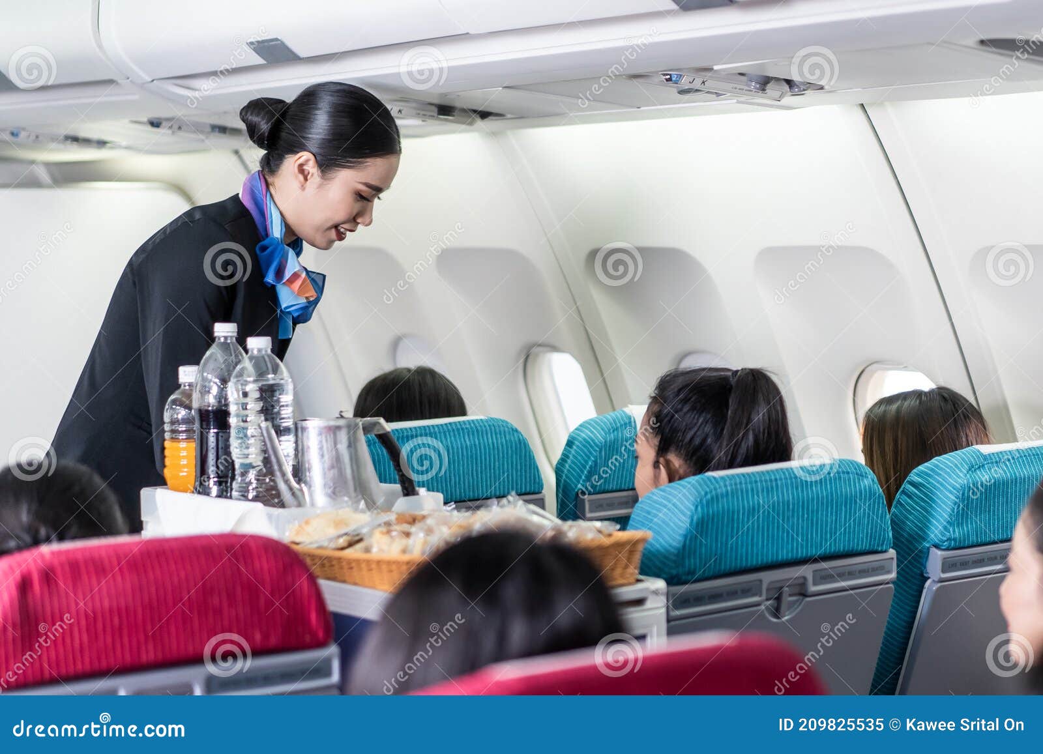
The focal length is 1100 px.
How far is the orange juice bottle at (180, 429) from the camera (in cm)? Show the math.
Edges: (181, 366), (178, 491)
True size ≈ 27.6 cm
Size in the image = √((181 - 178)² + (491 - 366)²) = 125 px
Depth = focal length · true size / size in the image = 1100 · 27.6 / 125 = 242.9 cm
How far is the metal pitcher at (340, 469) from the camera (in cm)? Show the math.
Edges: (271, 467), (409, 468)
True size ≈ 28.0 cm
Size in the image = √((409 - 271)² + (468 - 467)²) = 138 px
Depth = focal length · true size / size in the image = 1100 · 28.0 / 138 = 223.2 cm
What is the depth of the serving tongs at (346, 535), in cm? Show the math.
Edges: (298, 545), (394, 516)
True size ≈ 16.5 cm
Size in the image = √((394 - 298)² + (545 - 516)²) = 100 px
Depth = focal length · true size / size in the image = 1100 · 16.5 / 100 = 181.5 cm
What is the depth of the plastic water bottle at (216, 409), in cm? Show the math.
Edges: (223, 322), (207, 495)
True size ≈ 35.9 cm
Size in the image = √((223 - 207)² + (495 - 322)²) = 174 px
Depth = focal length · true size / size in the image = 1100 · 35.9 / 174 = 227.0 cm
